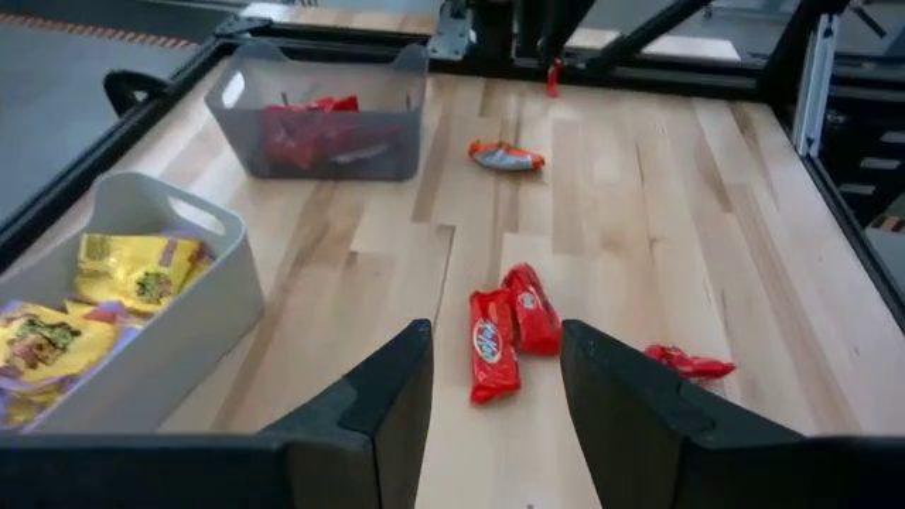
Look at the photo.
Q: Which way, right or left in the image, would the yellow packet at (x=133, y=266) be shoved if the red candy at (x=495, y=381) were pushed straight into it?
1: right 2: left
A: 2
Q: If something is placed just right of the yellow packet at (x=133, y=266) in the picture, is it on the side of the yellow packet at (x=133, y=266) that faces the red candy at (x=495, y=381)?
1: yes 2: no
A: 1
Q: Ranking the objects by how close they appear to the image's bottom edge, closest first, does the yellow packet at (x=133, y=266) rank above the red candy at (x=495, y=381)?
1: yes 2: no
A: 2
